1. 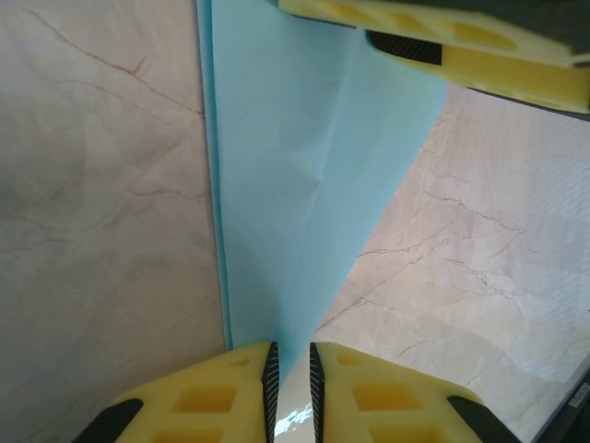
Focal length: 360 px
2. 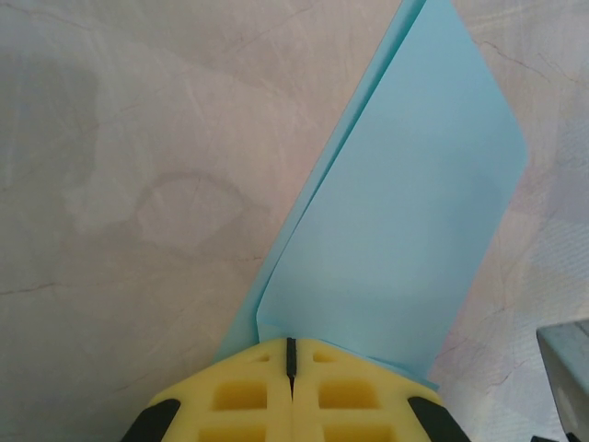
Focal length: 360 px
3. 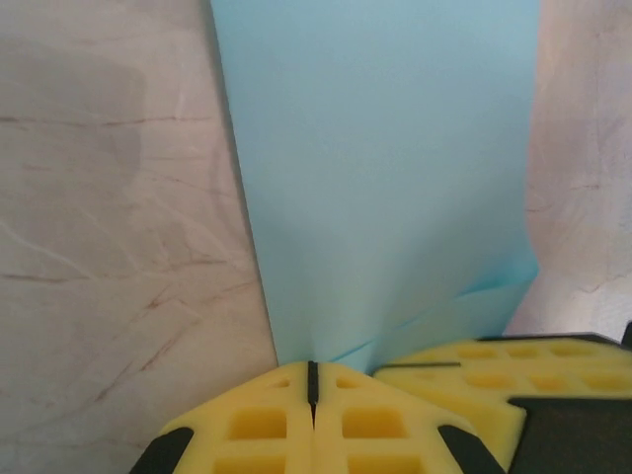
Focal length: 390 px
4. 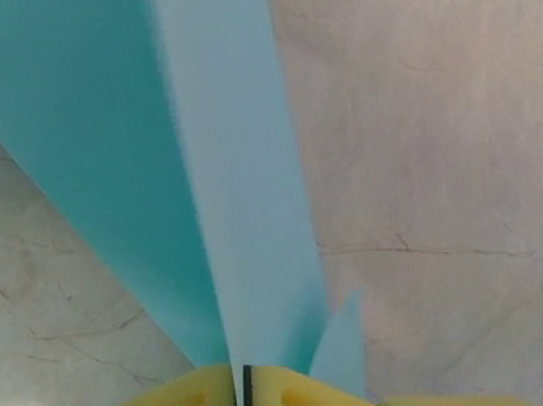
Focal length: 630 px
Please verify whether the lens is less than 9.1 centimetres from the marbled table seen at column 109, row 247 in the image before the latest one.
Yes

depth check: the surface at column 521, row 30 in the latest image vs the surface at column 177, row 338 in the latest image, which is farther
The surface at column 521, row 30 in the latest image

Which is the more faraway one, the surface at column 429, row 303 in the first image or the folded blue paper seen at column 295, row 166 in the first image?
The surface at column 429, row 303 in the first image

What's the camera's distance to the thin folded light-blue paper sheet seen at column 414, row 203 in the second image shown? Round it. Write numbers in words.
Twelve centimetres

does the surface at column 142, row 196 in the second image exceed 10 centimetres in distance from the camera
No

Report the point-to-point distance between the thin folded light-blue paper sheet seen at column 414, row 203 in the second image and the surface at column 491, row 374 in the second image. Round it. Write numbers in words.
Thirteen centimetres

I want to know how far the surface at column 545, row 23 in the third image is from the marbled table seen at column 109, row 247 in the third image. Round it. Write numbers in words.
Thirteen centimetres

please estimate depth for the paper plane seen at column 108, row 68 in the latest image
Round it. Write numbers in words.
Thirteen centimetres

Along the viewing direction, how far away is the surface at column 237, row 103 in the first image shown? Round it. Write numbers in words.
Eight centimetres

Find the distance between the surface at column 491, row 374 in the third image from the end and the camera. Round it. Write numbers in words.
Nineteen centimetres

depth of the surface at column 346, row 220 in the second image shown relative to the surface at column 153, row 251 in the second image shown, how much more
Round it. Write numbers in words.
Three centimetres

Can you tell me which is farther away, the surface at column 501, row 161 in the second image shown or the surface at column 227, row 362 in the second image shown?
The surface at column 501, row 161 in the second image shown

